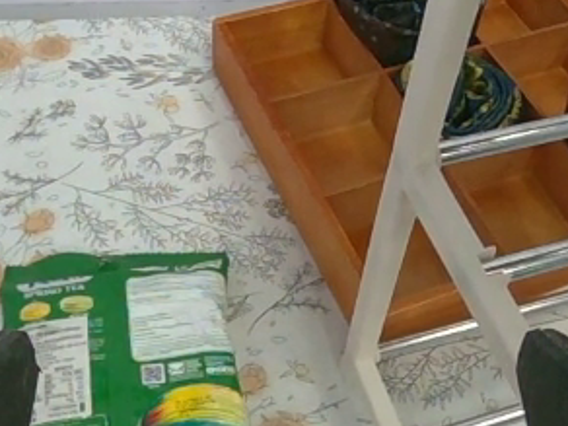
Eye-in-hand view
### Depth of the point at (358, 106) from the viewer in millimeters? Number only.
578

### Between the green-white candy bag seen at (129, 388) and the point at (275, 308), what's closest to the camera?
green-white candy bag seen at (129, 388)

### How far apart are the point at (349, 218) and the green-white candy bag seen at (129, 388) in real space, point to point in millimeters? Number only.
166

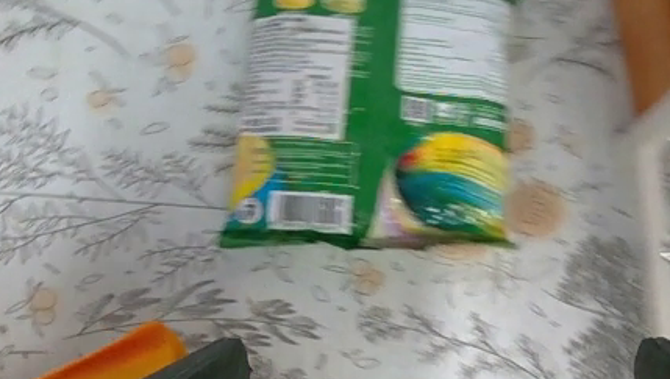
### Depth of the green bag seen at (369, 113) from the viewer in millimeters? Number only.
313

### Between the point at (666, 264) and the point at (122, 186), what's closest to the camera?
point at (666, 264)

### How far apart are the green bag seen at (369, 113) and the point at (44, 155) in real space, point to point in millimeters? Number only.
153

